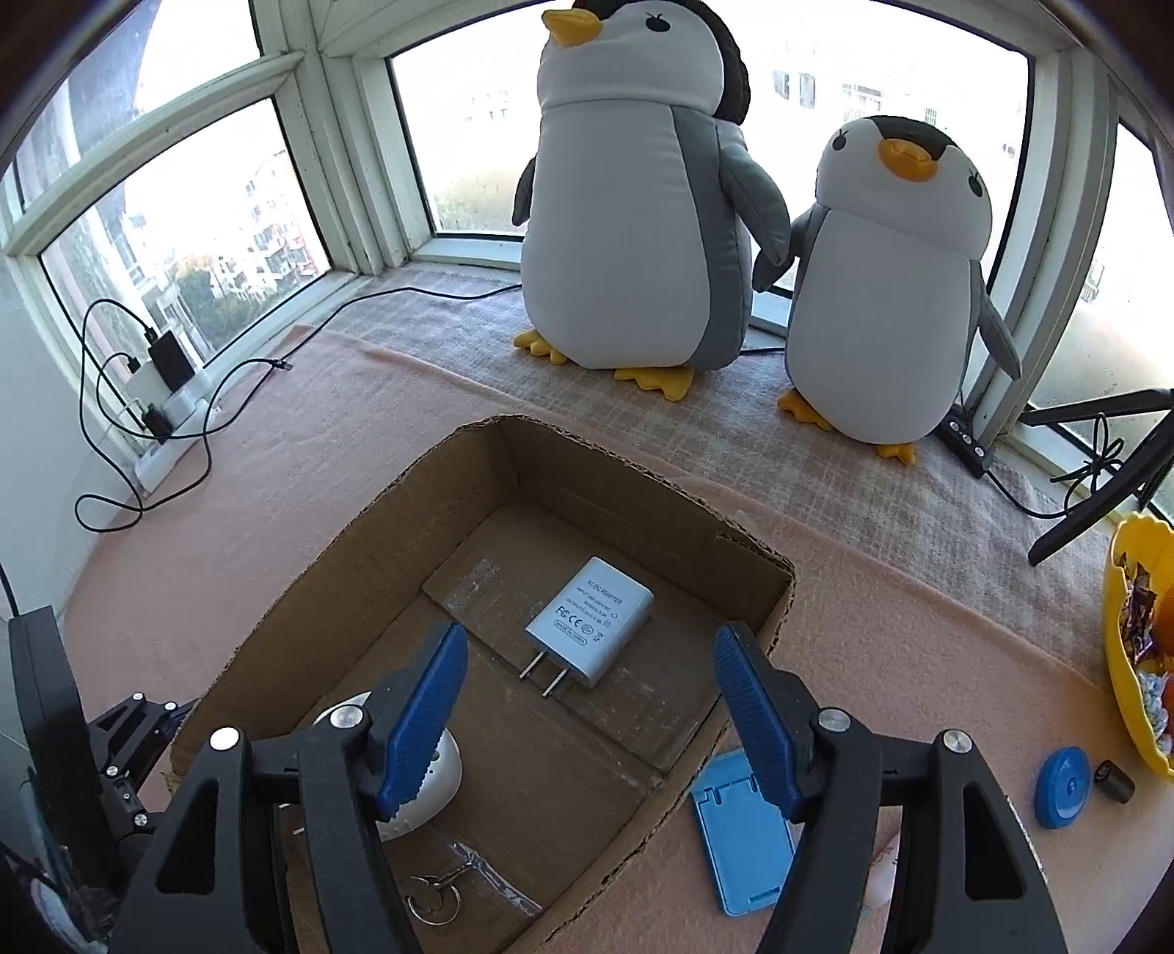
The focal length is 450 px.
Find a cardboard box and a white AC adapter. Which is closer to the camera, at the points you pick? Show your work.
Cardboard box: pixel (499, 514), depth ≈ 25.0 cm
White AC adapter: pixel (593, 617), depth ≈ 18.3 cm
Depths: 18.3 < 25.0
Closer: white AC adapter
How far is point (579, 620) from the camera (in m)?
0.182
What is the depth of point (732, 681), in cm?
9.7
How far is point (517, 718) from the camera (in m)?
0.187
